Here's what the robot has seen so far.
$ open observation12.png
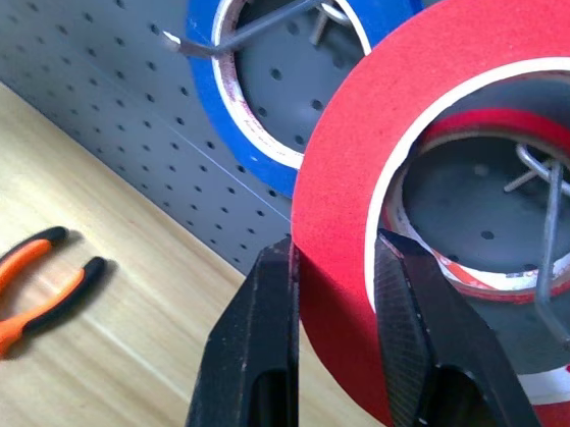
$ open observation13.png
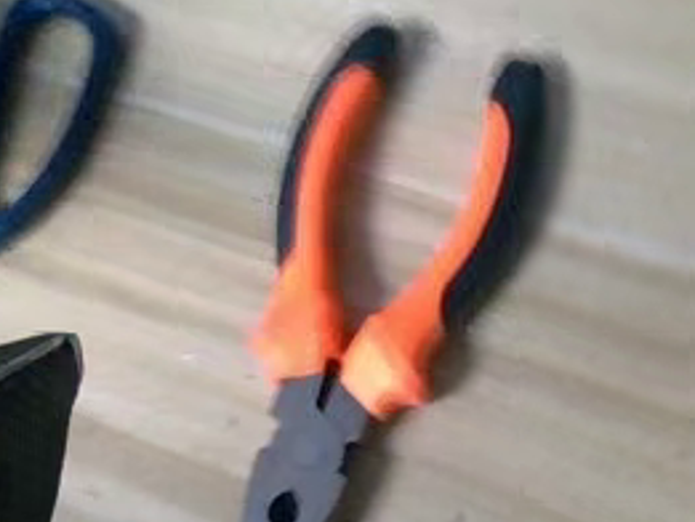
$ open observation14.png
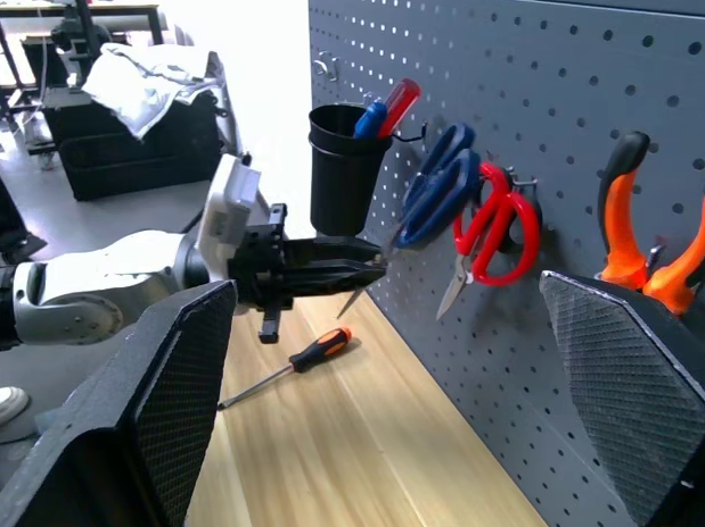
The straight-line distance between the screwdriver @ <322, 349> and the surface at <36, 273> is 0.303m.
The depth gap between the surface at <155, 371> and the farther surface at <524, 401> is 0.312m.
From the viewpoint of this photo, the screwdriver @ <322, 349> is 0.539m away.
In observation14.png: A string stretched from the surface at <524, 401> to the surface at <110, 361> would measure 0.374m.
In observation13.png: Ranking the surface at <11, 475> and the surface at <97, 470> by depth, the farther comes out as the surface at <97, 470>.
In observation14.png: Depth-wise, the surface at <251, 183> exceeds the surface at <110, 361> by 0.234m.
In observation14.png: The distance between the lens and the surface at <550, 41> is 0.279m.
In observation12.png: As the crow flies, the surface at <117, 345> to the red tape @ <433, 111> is 0.265m.
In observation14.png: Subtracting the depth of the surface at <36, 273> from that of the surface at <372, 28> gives 0.127m.
